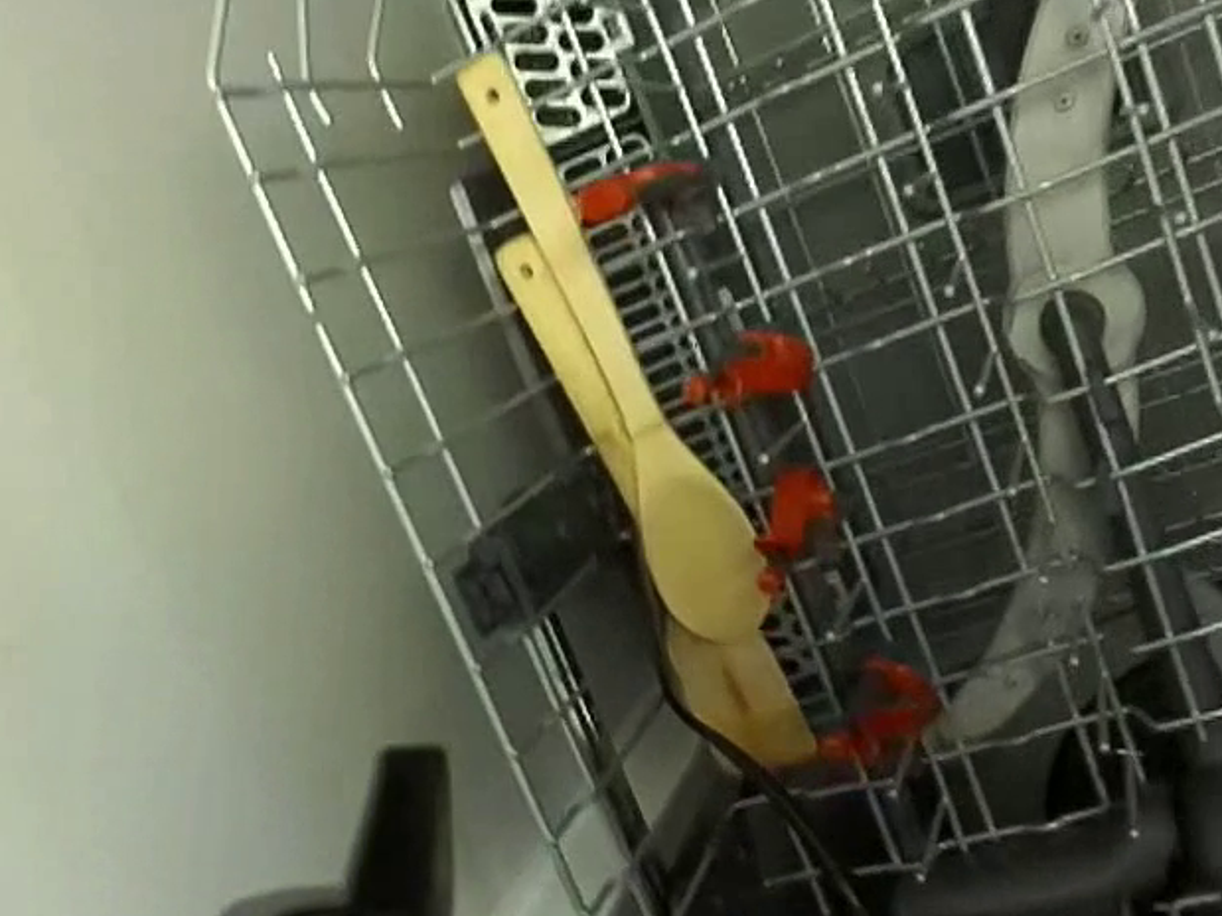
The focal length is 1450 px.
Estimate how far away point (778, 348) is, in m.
0.669
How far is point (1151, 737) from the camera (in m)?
0.686
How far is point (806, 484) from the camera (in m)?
0.677
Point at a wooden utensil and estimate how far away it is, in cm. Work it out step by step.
Location: (699, 539)
Endpoints: (462, 70), (743, 636)
Size in pixels = sqrt((743 - 462)^2 + (636 - 70)^2) = 632 px
Real size ≈ 30.0 cm
Distance = focal length * real size / size in pixels = 1450 * 30.0 / 632 = 68.8 cm
